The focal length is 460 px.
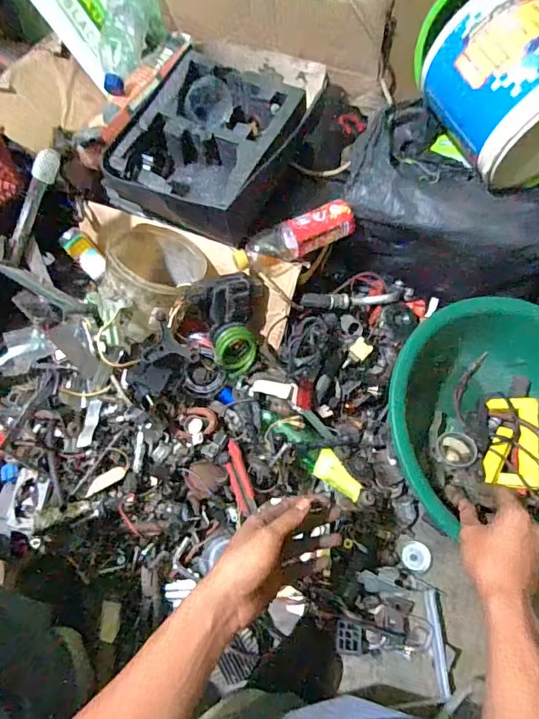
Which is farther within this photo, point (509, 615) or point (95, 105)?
point (95, 105)

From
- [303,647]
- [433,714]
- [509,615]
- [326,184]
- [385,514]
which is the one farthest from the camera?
[326,184]

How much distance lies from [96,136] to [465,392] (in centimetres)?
72.3

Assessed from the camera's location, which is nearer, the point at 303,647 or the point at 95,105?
the point at 303,647

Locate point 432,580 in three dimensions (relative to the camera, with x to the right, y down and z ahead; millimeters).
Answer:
(234, 318, 654)

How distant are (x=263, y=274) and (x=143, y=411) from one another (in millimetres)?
275

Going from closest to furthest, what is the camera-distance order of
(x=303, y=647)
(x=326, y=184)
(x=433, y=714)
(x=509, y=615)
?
(x=509, y=615) < (x=433, y=714) < (x=303, y=647) < (x=326, y=184)

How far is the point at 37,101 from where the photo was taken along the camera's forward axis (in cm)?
75.6

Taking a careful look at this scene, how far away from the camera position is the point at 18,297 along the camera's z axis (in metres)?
0.74

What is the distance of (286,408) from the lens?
2.270ft

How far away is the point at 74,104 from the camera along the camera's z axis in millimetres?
793

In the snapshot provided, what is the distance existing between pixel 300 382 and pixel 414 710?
43.3 centimetres

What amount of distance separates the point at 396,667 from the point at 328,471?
0.27 m

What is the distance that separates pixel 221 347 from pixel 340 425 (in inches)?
9.00

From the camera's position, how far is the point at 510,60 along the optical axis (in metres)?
0.55

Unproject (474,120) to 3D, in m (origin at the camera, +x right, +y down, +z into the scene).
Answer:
(0.272, -0.317, 0.604)

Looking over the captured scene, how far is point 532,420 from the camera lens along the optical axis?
2.176 feet

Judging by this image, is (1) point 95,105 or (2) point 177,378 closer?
(2) point 177,378

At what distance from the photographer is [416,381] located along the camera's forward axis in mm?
704

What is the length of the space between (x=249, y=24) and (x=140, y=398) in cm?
67.0

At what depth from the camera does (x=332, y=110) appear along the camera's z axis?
800 mm

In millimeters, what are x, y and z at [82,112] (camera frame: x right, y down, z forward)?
(-328, -433, 799)

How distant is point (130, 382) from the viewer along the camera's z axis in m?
0.66
